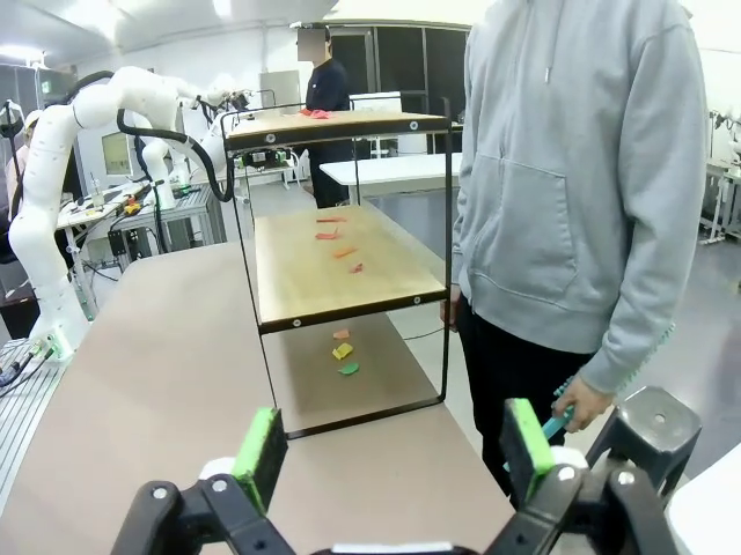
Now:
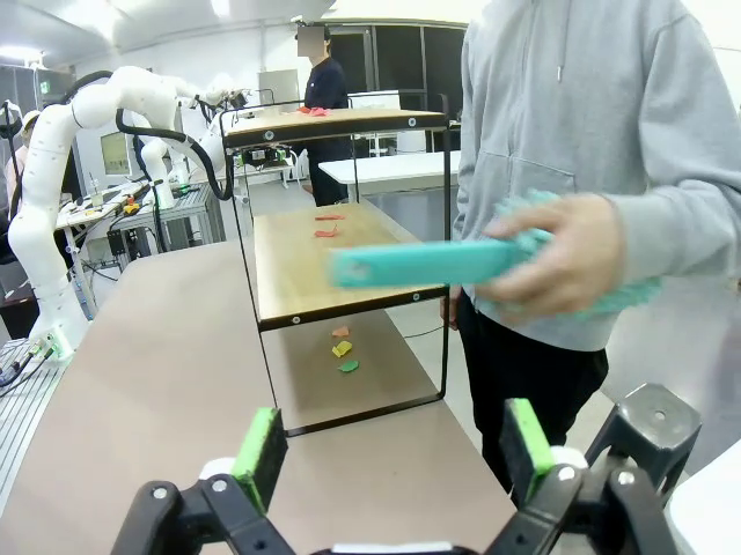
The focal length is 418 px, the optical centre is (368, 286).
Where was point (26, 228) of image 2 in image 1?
[26, 228]
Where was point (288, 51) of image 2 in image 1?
[290, 52]
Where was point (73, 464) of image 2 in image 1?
[73, 464]
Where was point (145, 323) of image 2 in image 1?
[145, 323]
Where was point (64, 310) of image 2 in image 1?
[64, 310]
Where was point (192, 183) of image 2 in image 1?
[193, 183]
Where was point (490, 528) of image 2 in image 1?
[490, 529]
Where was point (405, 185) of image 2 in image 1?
[406, 187]
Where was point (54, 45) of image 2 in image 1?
[56, 45]
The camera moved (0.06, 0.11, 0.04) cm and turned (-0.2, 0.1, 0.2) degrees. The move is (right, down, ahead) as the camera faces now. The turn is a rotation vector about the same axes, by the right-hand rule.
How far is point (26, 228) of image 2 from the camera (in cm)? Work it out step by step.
Same point in image 1: (26, 228)
Lens distortion: too large to triangulate
Depth: about 69.0 cm
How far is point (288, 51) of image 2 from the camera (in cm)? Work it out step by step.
Same point in image 1: (290, 52)
Lens distortion: too large to triangulate
Depth: about 511.1 cm
